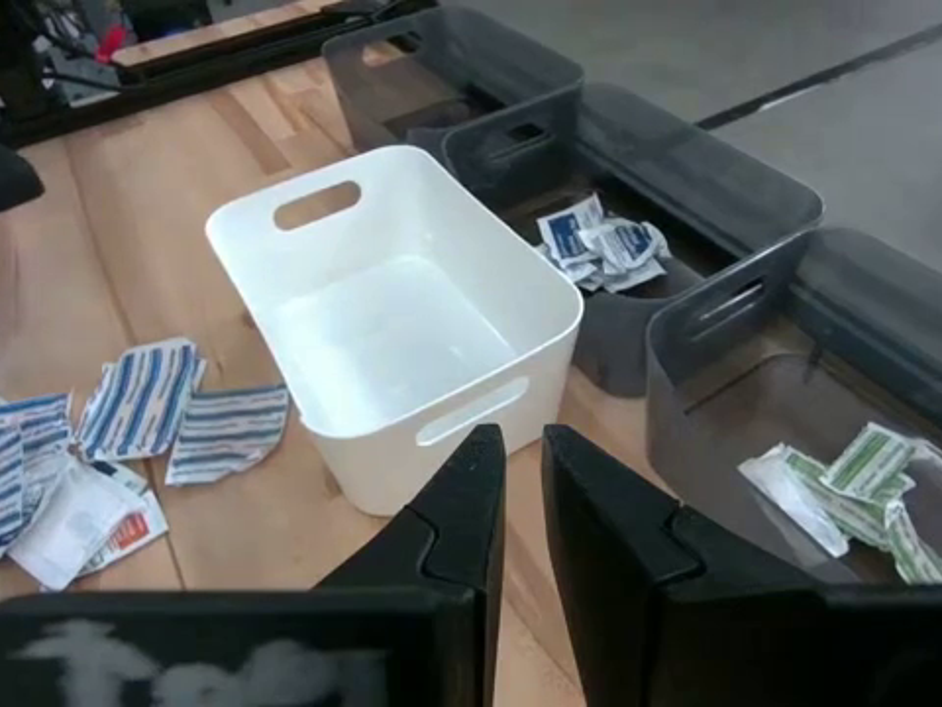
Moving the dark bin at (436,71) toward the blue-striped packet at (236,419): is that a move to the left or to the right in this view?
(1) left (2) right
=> (1)
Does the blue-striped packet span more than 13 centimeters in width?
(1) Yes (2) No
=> (2)
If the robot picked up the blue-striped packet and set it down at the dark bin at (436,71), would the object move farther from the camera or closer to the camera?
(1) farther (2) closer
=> (1)
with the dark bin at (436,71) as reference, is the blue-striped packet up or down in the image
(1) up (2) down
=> (2)
